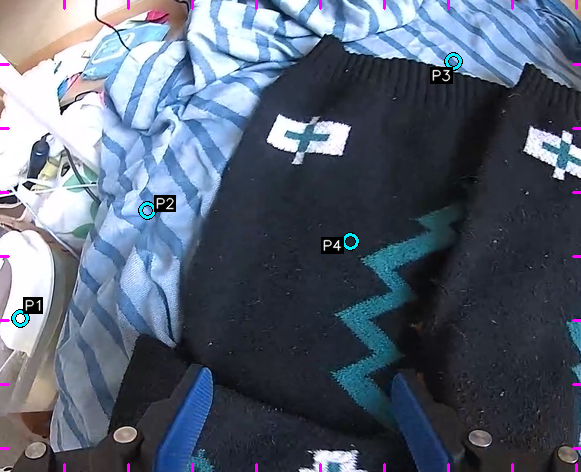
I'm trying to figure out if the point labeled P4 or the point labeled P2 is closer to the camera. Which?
The point labeled P4.
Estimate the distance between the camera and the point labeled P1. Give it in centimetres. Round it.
32 centimeters.
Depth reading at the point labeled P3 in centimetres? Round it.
29 centimeters.
